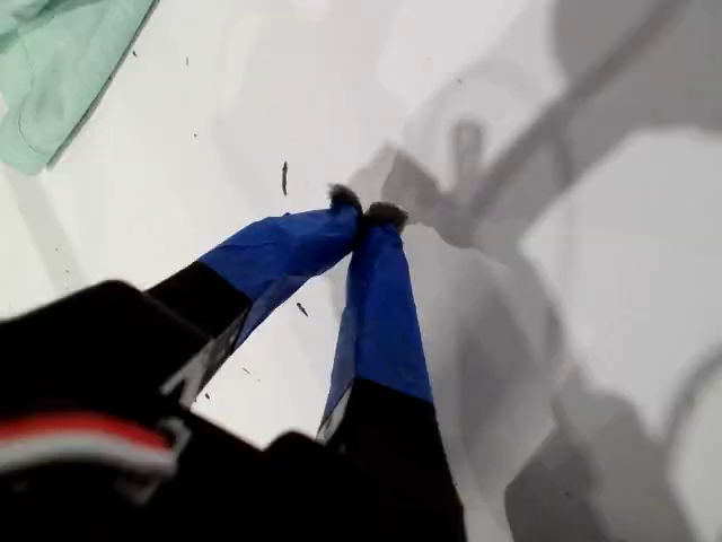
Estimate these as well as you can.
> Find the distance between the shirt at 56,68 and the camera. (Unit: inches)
11.1 inches
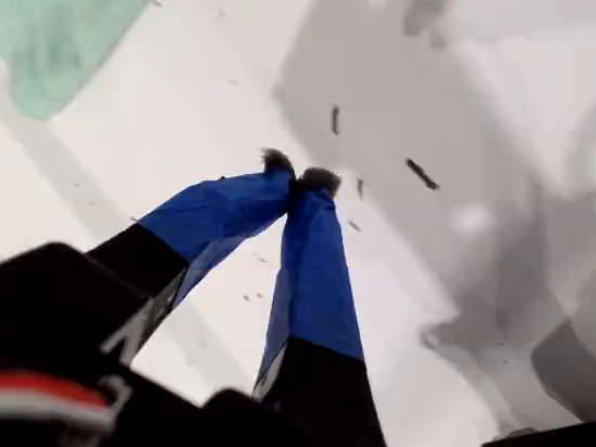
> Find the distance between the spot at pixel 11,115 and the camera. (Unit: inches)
13.3 inches
